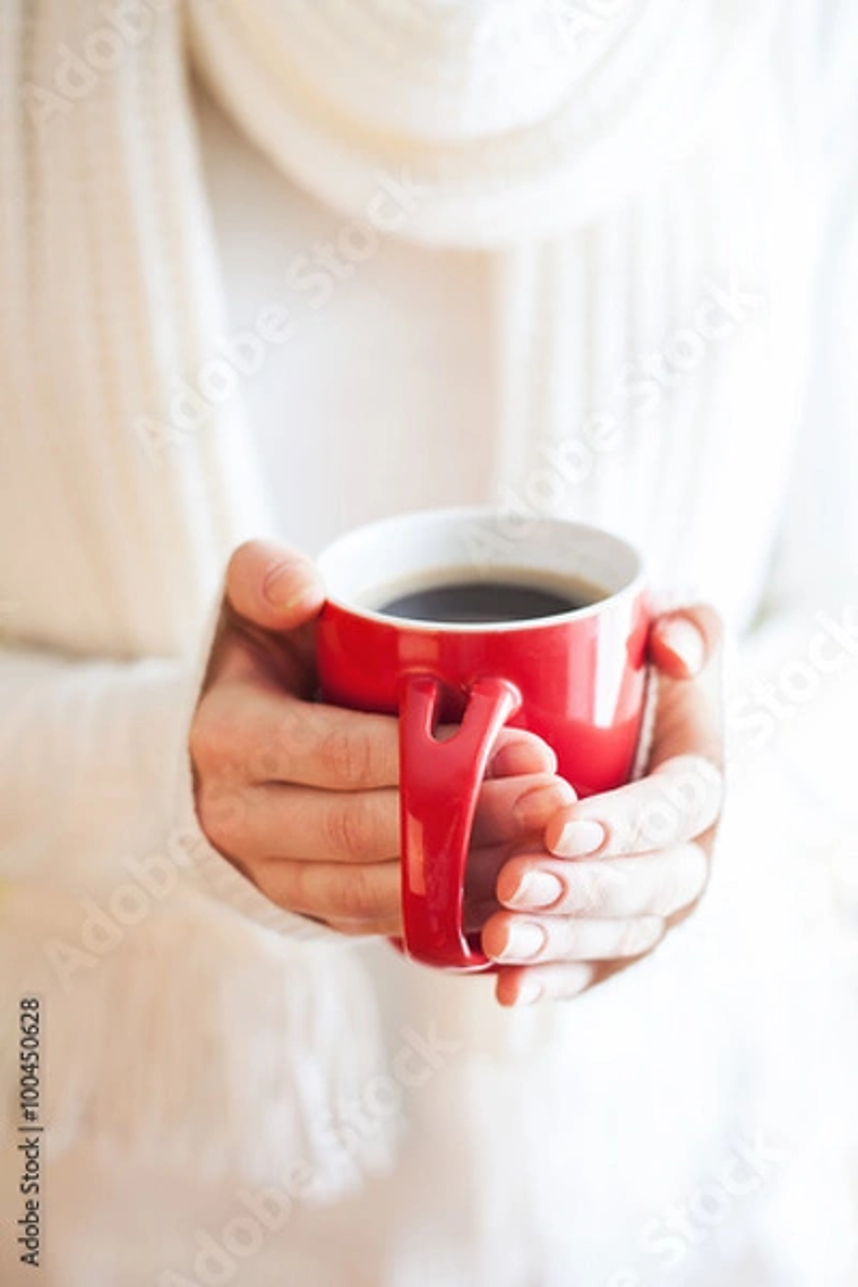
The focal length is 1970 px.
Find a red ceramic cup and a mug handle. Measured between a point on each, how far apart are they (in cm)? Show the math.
Red ceramic cup: pixel (481, 681), depth ≈ 47.8 cm
Mug handle: pixel (442, 814), depth ≈ 45.5 cm
Offset across the image ≈ 3.2 cm
Depth offset = 47.8 − 45.5 = 2.3 cm
Distance = √(offset across the image² + depth offset²) = √(3.2² + 2.3²) = 3.9 cm
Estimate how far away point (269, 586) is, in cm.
51.9
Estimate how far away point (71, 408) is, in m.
0.654
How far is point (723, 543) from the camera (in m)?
0.701
